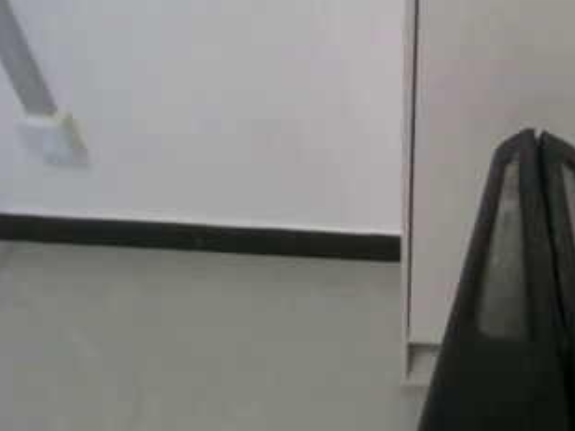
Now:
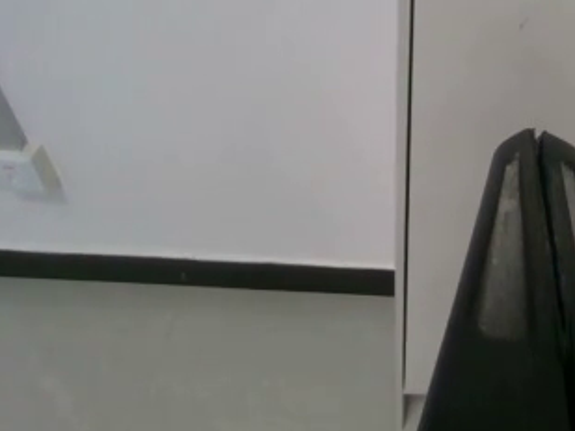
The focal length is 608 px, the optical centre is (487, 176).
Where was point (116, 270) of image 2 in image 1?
[136, 235]
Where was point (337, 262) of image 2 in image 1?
[345, 228]
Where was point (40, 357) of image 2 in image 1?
[66, 315]
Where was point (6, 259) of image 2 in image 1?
[33, 224]
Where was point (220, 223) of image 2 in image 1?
[235, 189]
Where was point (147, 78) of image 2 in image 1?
[171, 48]
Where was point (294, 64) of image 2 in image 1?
[308, 33]
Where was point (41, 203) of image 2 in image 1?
[68, 169]
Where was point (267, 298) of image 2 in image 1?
[278, 262]
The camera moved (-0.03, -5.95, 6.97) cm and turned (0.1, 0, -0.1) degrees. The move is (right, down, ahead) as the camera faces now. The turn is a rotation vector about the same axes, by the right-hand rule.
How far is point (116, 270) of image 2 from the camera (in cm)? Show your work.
Same point in image 1: (136, 235)
Lens distortion: small
Without the rotation = (136, 235) rotated by (-0.1, 0, 0.1) degrees = (136, 235)
Shift in y = 235 - 270 = -35 px
Pixels from centre = 235 - 176 = 59 px
Depth = (focal length * move down - pixels from centre * move ahead) / shift = (608 * (-5.95) - 59 * 6.97) / (-35) = (-3617.6 - 411.23) / (-35) = -4028.83 / (-35) = 115.1 cm
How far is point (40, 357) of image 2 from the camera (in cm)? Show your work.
Same point in image 1: (66, 315)
Lens distortion: small
Without the rotation = (66, 315) rotated by (-0.1, 0, 0.1) degrees = (66, 315)
Shift in y = 315 - 357 = -42 px
Pixels from centre = 315 - 176 = 139 px
Depth = (focal length * move down - pixels from centre * move ahead) / shift = (608 * (-5.95) - 139 * 6.97) / (-42) = (-3617.6 - 968.83) / (-42) = -4586.43 / (-42) = 109.2 cm
